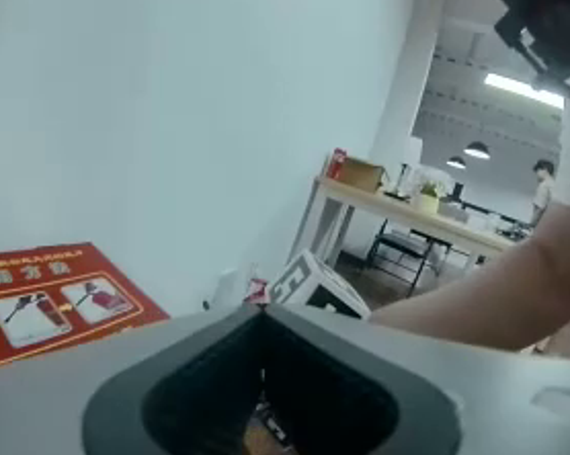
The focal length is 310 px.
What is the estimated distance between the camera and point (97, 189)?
38.8 centimetres

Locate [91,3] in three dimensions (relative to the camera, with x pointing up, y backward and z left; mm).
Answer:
(244, -253, 222)

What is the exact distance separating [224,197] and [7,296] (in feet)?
1.611

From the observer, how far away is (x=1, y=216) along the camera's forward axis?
27.5 cm

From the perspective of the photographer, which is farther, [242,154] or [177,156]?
[242,154]

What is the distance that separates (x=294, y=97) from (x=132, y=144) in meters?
0.483

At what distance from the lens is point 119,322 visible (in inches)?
11.67

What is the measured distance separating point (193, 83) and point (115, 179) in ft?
0.653

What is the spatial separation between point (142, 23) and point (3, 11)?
0.587ft

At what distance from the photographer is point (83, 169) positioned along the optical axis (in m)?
0.353

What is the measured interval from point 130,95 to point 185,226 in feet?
0.977

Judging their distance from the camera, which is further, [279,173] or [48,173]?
[279,173]

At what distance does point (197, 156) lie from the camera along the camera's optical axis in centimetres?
54.7

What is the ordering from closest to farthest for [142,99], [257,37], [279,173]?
[142,99], [257,37], [279,173]

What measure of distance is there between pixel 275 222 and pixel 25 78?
809 mm

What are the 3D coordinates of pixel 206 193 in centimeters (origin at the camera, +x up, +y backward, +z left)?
(6.7, -61.8, 16.1)

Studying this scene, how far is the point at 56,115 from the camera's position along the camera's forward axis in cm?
28.8

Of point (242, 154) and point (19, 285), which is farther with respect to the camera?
point (242, 154)

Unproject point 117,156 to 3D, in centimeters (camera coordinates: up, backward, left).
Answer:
(9.3, -39.6, 23.7)

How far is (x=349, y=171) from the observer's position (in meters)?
1.233

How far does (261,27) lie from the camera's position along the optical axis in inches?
20.72

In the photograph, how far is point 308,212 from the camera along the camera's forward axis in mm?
1246

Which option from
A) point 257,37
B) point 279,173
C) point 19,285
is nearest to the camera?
point 19,285
